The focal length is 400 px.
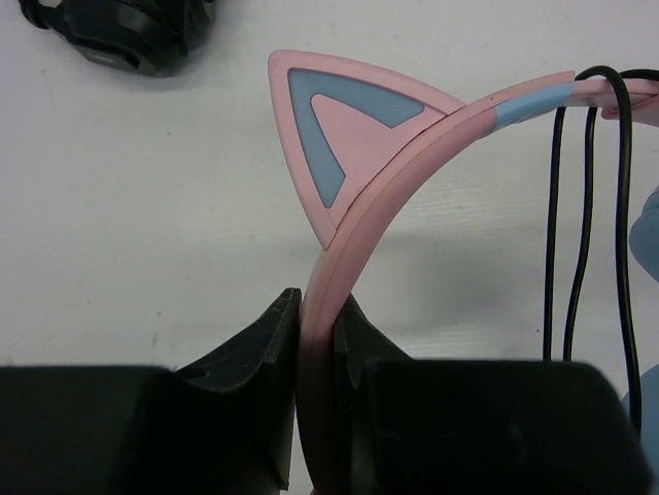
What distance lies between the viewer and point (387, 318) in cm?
33.8

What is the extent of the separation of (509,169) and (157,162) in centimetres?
30.1

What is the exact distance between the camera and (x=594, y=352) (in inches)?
13.16

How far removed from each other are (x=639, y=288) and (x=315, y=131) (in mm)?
355

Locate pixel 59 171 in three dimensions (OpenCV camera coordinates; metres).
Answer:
(-0.237, -0.070, 0.345)

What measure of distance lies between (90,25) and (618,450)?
0.368m

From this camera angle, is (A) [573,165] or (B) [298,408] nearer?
(B) [298,408]

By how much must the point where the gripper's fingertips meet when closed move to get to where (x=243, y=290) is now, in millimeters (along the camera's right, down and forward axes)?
(-69, 15, 191)

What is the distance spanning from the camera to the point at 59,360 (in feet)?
1.117

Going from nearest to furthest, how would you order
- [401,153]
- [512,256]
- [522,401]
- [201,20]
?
[522,401] < [401,153] < [201,20] < [512,256]

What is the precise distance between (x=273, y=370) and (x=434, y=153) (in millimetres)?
68

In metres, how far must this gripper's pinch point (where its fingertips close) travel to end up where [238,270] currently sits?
0.205

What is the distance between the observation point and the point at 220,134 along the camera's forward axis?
1.131ft

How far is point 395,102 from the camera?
0.350 feet

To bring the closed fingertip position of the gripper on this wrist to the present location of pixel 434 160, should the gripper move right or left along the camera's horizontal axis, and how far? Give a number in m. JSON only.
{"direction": "right", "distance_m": 0.033}

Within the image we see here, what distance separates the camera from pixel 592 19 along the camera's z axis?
0.343m

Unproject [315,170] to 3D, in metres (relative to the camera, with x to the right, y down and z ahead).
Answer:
(-0.004, -0.022, 0.106)

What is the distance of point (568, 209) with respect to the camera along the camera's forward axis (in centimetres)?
33.8

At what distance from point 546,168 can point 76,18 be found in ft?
1.254

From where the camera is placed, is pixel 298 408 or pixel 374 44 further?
pixel 374 44

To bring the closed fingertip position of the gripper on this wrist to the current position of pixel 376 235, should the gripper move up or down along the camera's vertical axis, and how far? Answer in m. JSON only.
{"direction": "up", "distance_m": 0.021}

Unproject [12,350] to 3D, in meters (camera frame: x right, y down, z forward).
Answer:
(-0.274, 0.083, 0.341)

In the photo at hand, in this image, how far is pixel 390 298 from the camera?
0.338m

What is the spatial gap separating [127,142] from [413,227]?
0.257 meters

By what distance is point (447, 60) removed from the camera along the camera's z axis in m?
0.344

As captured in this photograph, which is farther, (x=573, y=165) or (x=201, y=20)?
(x=573, y=165)

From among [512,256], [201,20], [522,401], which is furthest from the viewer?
[512,256]
